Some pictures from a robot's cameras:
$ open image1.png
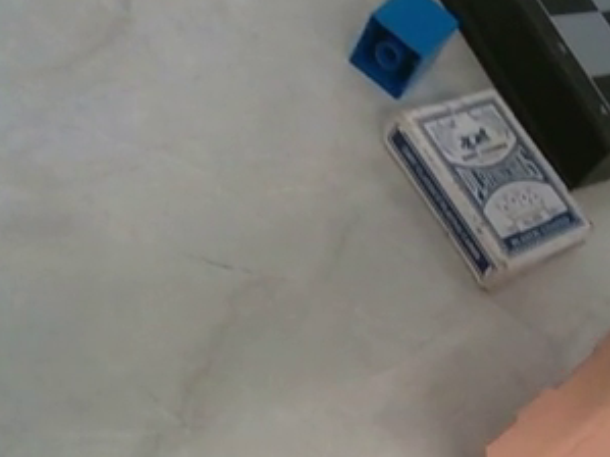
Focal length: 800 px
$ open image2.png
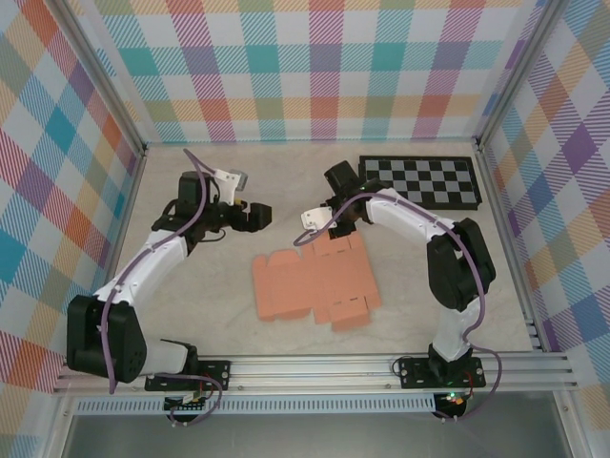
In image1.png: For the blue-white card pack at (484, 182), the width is 90 mm.
